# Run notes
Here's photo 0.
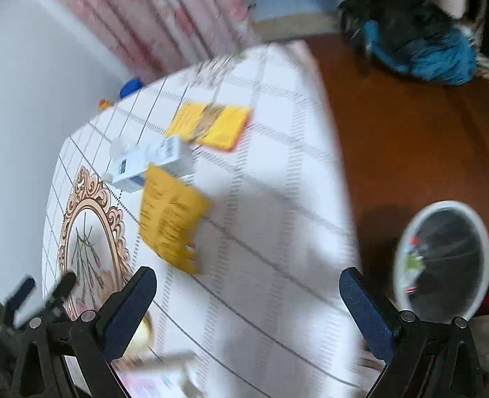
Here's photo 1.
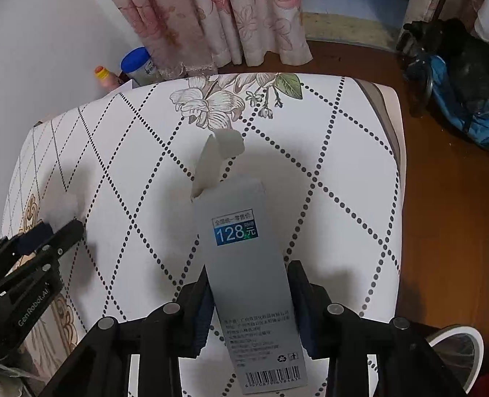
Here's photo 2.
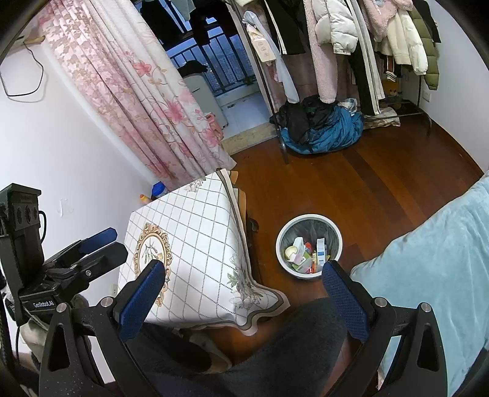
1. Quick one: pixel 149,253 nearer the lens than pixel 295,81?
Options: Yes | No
Yes
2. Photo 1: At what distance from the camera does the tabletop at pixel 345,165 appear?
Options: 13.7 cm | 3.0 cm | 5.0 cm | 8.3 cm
13.7 cm
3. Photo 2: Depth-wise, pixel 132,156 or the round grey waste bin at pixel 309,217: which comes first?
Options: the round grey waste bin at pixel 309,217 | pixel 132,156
the round grey waste bin at pixel 309,217
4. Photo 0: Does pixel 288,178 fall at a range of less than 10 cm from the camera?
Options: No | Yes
No
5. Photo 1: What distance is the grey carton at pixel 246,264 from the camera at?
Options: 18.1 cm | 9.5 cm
9.5 cm
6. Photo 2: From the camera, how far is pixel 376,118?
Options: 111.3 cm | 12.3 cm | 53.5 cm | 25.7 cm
111.3 cm
